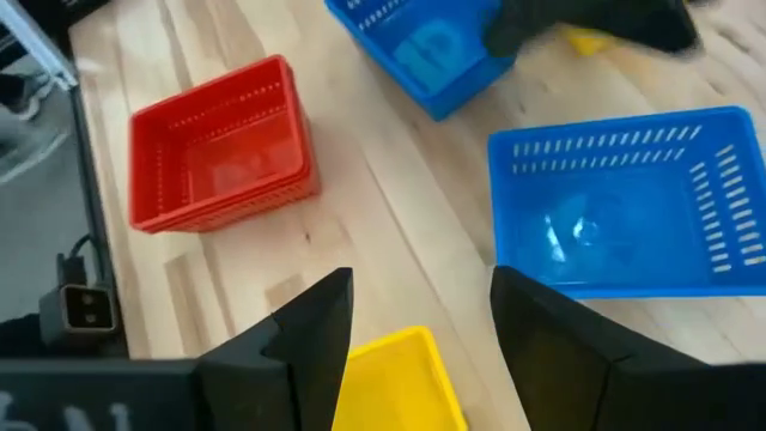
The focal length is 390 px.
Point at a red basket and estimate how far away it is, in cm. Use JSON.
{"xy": [222, 155], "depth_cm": 39.2}
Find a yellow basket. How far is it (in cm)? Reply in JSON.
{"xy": [397, 394], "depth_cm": 28.8}
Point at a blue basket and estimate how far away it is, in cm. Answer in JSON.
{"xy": [628, 195], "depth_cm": 28.8}
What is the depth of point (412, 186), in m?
0.340
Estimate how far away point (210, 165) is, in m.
0.392
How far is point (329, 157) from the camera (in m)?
0.372
